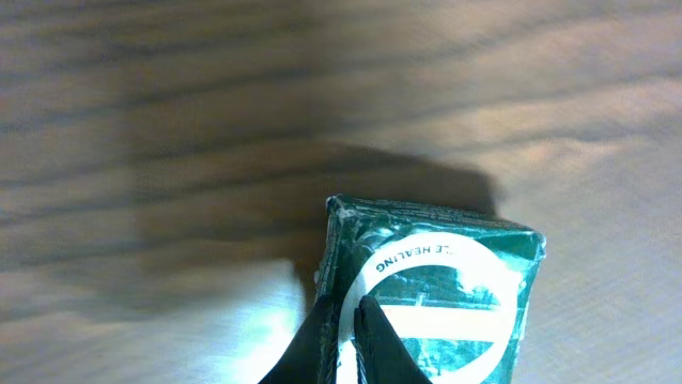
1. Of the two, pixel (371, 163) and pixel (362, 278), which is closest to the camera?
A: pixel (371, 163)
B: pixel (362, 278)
B: pixel (362, 278)
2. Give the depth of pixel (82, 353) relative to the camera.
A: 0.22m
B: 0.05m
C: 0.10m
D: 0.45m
C: 0.10m
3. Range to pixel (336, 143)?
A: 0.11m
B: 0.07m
A: 0.11m
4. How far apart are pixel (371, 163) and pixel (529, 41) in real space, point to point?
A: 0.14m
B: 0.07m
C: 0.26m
B: 0.07m
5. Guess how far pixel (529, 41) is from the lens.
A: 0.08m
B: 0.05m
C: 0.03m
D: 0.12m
D: 0.12m
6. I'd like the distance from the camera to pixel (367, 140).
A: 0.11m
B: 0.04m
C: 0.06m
A: 0.11m
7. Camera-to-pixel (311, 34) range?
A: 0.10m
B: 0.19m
A: 0.10m
